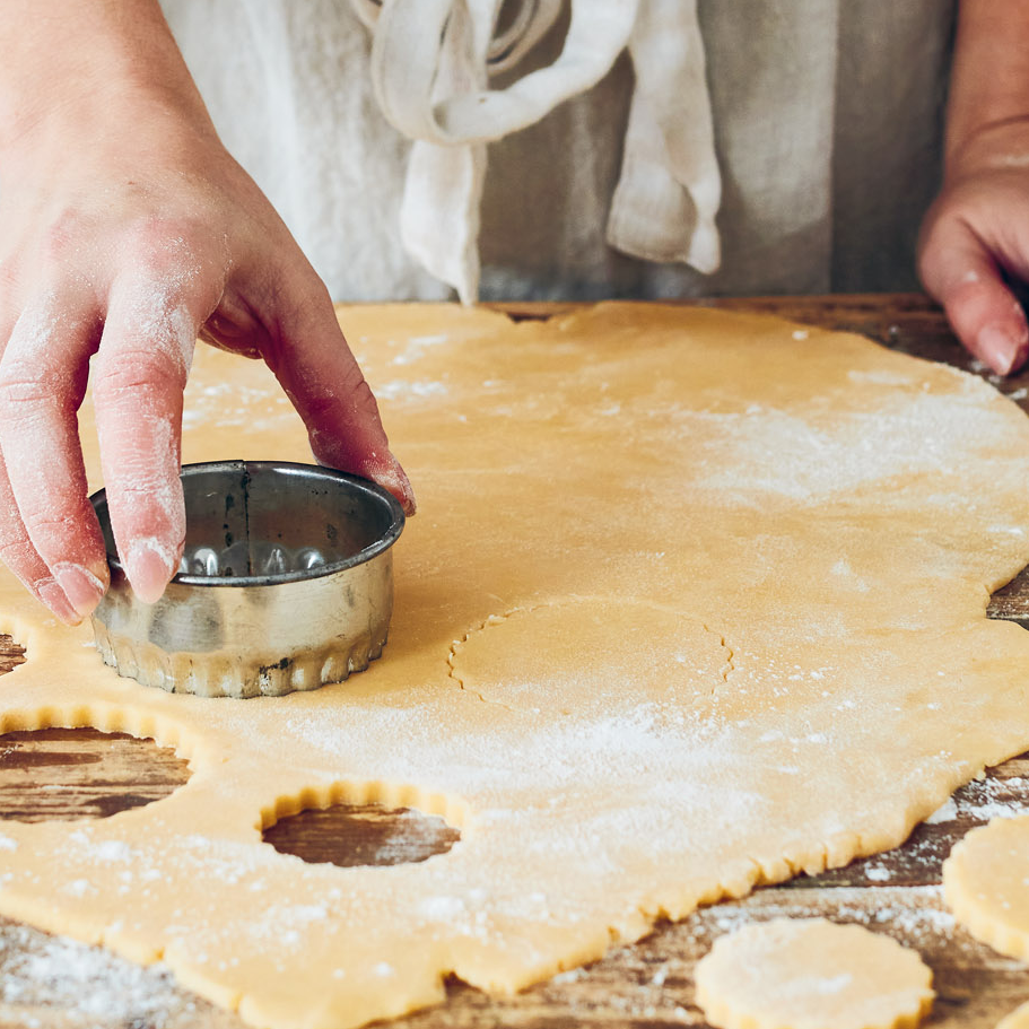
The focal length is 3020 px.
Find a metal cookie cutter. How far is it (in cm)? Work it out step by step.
Position in the image: (256, 583)
Edges: (104, 653), (401, 521)
Apparent span = sqrt((401 - 104)**2 + (653 - 521)**2) = 325 px
Real span ~ 8.8 cm
Distance = focal length * real span / apparent span = 3020 * 8.8 / 325 = 81.8 cm
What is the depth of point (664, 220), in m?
1.12
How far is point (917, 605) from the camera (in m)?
0.87
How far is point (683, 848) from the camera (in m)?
0.73
